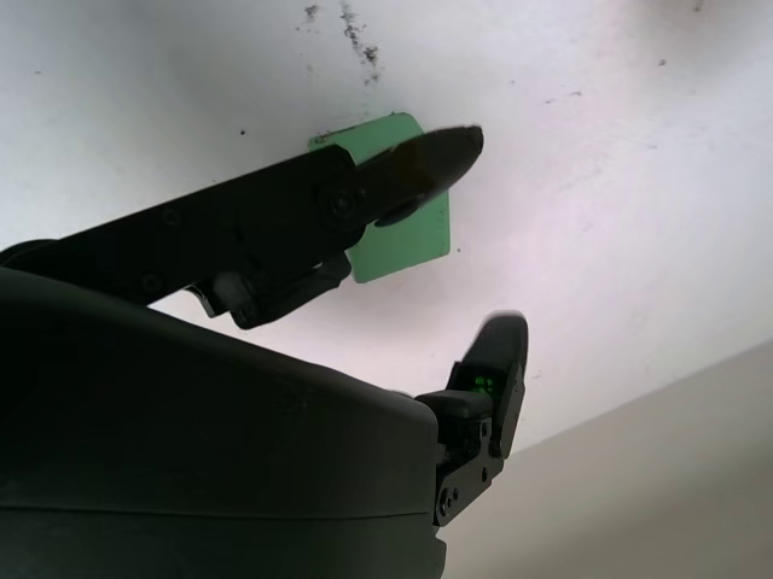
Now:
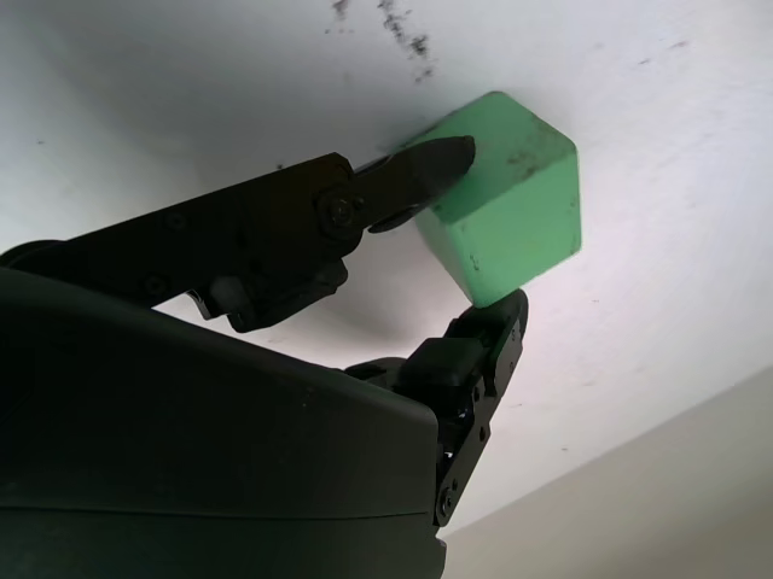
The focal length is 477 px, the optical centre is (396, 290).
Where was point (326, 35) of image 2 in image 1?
[296, 32]
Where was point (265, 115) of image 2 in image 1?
[236, 87]
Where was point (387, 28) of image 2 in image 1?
[346, 35]
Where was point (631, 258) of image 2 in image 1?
[534, 268]
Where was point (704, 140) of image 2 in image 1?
[596, 175]
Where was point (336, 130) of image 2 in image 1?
[294, 111]
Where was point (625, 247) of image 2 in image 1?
[529, 257]
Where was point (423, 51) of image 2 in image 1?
[373, 59]
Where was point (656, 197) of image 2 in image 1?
[556, 216]
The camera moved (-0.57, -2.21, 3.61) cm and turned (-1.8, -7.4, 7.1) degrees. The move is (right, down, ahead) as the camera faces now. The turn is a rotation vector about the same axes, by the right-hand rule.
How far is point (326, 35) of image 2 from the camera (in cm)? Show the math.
Match in image 1: (296, 32)
Lens distortion: small
With the camera's turn undone = (296, 32) rotated by (1.8, 7.4, -7.1) degrees = (326, 29)
Parallax in y = 29 − 35 = -6 px, too small to triangulate
Depth ≈ 14.4 cm
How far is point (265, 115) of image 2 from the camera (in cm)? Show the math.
Match in image 1: (236, 87)
Lens distortion: small
With the camera's turn undone = (236, 87) rotated by (1.8, 7.4, -7.1) degrees = (276, 94)
Parallax in y = 94 − 115 = -21 px
Pixels from centre = 94 − 290 = -196 px
Depth = (focal length × move down − pixels from centre × move ahead) ÷ parallax = (477 × (-2.21) − (-196) × 3.61) ÷ (-21) = (-1054.17 − (-707.56)) ÷ (-21) = -346.61 ÷ (-21) = 16.5 cm
